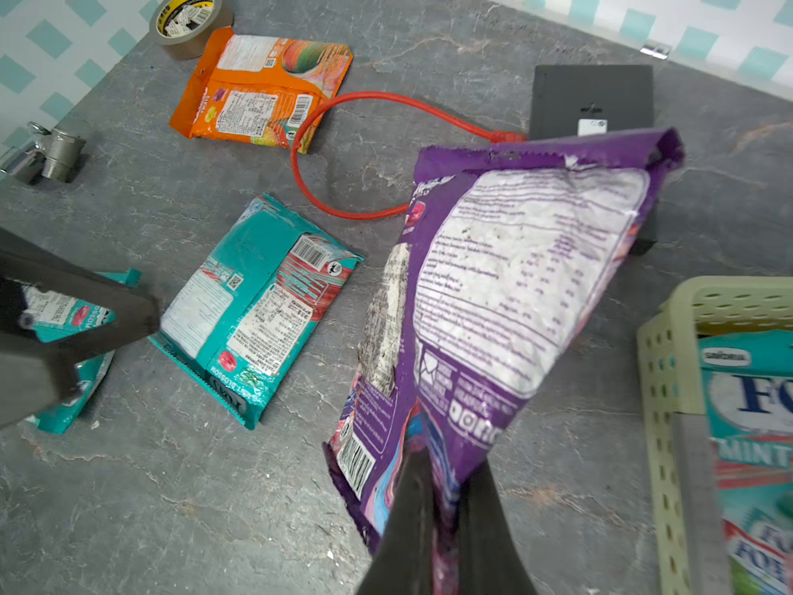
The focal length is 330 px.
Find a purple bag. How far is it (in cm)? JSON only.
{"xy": [525, 215], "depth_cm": 9.3}
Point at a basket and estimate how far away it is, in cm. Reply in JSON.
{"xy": [713, 304], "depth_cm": 19.6}
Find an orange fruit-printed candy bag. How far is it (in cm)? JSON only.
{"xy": [260, 81], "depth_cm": 36.3}
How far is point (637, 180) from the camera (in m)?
0.078
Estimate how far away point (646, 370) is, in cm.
23.4
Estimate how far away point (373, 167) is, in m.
0.333
